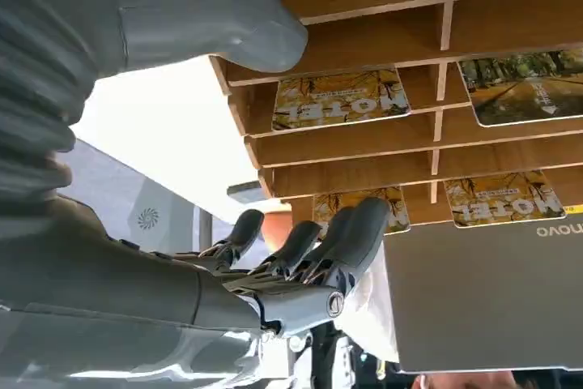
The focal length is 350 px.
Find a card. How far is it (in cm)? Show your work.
Pixel: (513, 198)
Edge pixels: (449, 204), (555, 193)
Span in the image = sqrt((555 - 449)^2 + (204 - 193)^2) = 107 px
True span ≈ 5.3 cm
Distance = focal length * true span / span in the image = 350 * 5.3 / 107 = 17.3 cm
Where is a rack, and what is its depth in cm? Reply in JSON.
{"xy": [465, 24], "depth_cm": 14.9}
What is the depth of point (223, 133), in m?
0.375
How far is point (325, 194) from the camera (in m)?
0.205
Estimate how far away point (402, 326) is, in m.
0.300
